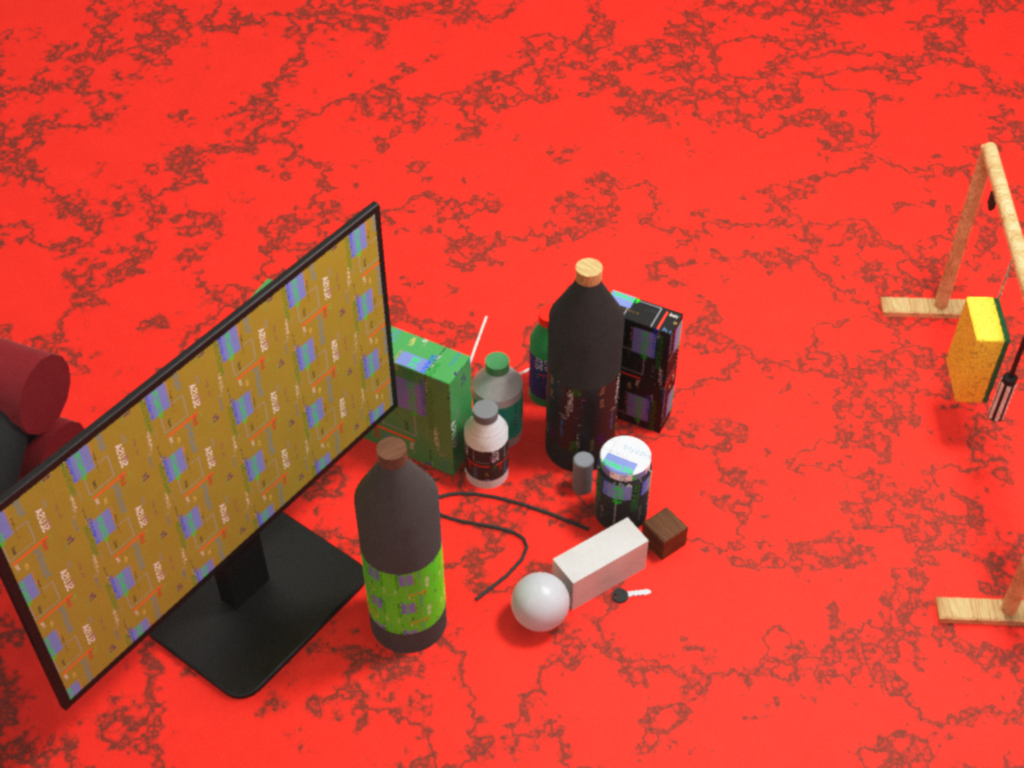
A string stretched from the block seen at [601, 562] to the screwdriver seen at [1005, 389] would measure 0.5 meters.
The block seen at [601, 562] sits 1.6 meters from the camera.
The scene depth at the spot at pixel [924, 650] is 1.6 meters.
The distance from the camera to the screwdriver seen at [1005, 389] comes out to 1.7 meters.
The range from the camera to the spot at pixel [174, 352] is 1.9 meters.
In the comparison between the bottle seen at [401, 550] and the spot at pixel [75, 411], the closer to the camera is the bottle seen at [401, 550].
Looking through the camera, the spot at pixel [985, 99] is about 2.3 meters away.
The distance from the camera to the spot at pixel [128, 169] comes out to 2.2 meters.
